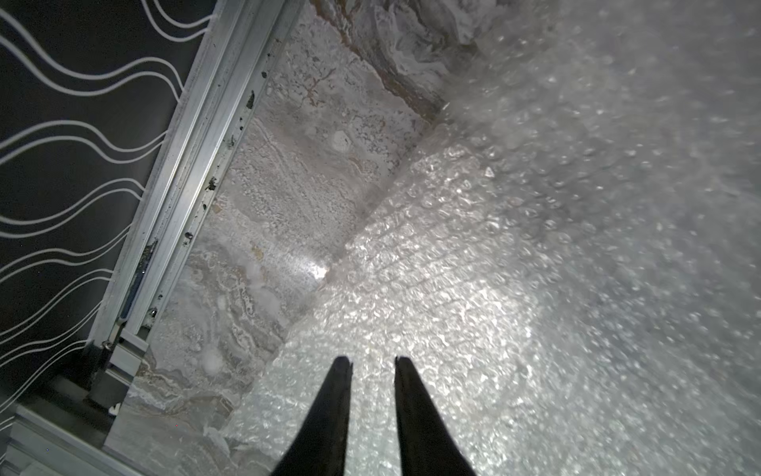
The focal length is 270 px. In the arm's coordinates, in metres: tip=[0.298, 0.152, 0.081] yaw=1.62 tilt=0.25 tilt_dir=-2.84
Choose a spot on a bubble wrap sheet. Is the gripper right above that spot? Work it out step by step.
Bubble wrap sheet: at (551, 260)
Going straight down, the gripper lands at: (384, 284)
Gap right in the image ≈ 0.095 m
Gap up in the image ≈ 0.019 m
Image right, in the arm's axes = (cos(yaw), sin(yaw)) = (cos(1.62), sin(1.62)) = (-0.049, 0.999)
Image up, in the arm's axes = (-sin(yaw), cos(yaw)) = (-0.999, -0.049)
Move = gap right × image right + gap up × image up = 0.095 × (-0.049, 0.999) + 0.019 × (-0.999, -0.049) = (-0.024, 0.094) m
New position = tip + move = (0.298, 0.152) + (-0.024, 0.094) = (0.274, 0.246) m
Length of the move = √((-0.024)² + 0.094²) = 0.097 m
Lined up (within 0.02 m)? 0.097 ≥ 0.02, so no
